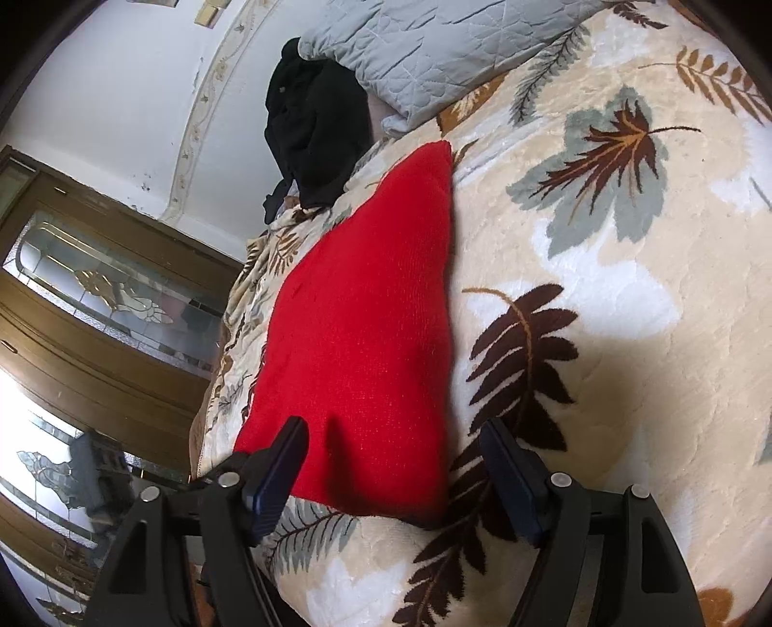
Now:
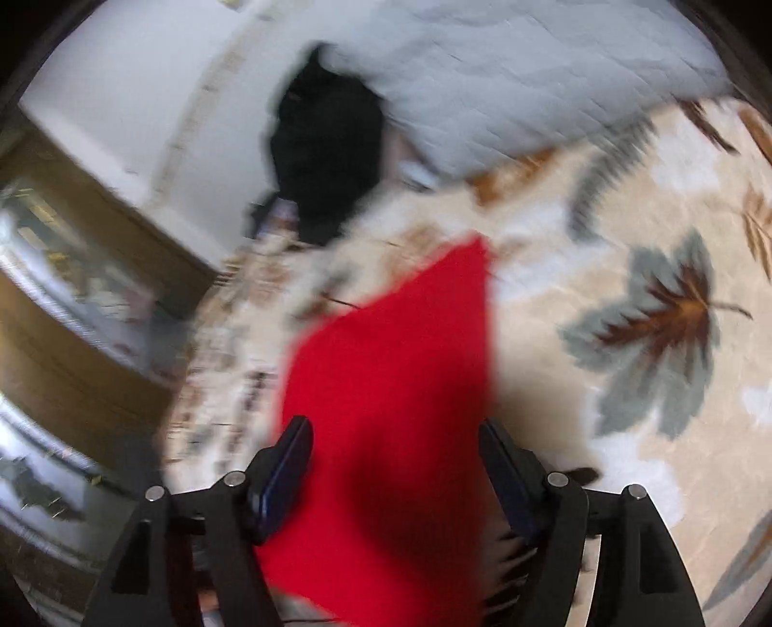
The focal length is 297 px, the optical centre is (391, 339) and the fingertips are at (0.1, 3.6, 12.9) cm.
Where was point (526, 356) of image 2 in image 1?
[480, 215]
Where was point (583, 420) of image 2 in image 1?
[537, 247]
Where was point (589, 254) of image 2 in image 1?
[530, 130]
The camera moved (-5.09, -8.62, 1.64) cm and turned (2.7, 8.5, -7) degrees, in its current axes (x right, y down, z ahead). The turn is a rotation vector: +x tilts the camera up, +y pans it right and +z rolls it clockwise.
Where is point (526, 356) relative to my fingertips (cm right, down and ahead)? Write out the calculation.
Match in image 1: (480, 215)
Lens distortion: too large to triangulate
Estimated depth ≈ 19.5 cm
Right of the camera ≈ 9.5 cm
Down from the camera ≈ 1.2 cm
Offset = (right, down, depth) − fingertips = (9.5, 1.2, 19.5) − (0.1, 3.6, 12.9) = (9.4, -2.4, 6.6) cm
Would closing now pinch that exact spot? no
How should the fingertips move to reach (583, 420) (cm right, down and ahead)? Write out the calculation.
Match in image 1: (537, 247)
Lens distortion: too large to triangulate
Estimated depth ≈ 14.9 cm
Right of the camera ≈ 11.7 cm
Down from the camera ≈ 5.0 cm
Offset = (right, down, depth) − fingertips = (11.7, 5.0, 14.9) − (0.1, 3.6, 12.9) = (11.6, 1.4, 2.0) cm
Would closing now pinch that exact spot? no
